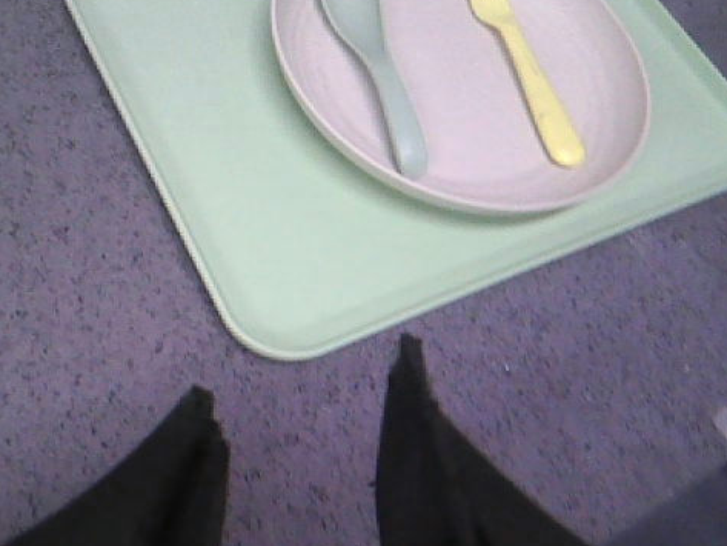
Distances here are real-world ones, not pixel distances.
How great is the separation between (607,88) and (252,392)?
287mm

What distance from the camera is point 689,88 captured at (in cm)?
51.1

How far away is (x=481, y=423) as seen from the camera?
1.160ft

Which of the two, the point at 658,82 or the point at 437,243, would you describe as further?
the point at 658,82

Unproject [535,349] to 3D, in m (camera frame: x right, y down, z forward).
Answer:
(0.086, 0.038, 0.382)

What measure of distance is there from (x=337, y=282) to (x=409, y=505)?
257 millimetres

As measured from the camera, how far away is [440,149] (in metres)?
0.419

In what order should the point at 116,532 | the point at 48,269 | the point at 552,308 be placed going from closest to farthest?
the point at 116,532 < the point at 48,269 < the point at 552,308

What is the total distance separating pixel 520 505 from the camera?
0.088 meters

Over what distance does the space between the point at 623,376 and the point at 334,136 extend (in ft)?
0.619

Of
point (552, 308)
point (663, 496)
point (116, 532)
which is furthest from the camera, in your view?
point (552, 308)

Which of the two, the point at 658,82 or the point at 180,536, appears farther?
the point at 658,82

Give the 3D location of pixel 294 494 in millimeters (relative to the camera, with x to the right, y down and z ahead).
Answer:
(-29, 92, 313)

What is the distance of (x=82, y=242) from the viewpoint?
0.337m

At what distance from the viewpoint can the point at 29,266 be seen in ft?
1.066

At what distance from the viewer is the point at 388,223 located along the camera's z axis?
38.8cm

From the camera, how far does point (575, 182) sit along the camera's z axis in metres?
0.422

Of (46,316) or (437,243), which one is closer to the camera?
(46,316)

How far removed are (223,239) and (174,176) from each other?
0.136ft

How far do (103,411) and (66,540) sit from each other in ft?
0.807

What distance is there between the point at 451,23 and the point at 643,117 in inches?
5.00

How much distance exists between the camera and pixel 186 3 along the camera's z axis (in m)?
0.420

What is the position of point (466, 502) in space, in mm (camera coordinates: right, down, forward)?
(12, 26, 88)
